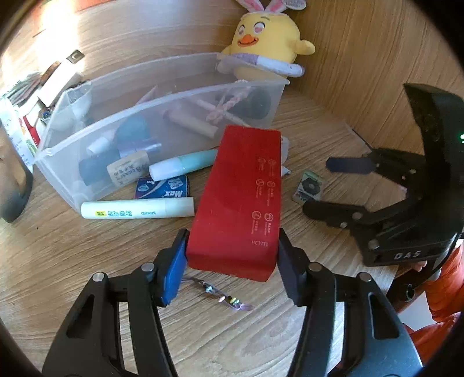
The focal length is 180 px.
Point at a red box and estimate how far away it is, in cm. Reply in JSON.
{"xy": [234, 235], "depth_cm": 10.6}
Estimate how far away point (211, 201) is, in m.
0.118
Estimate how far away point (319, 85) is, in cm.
30.3
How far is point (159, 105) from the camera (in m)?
0.113
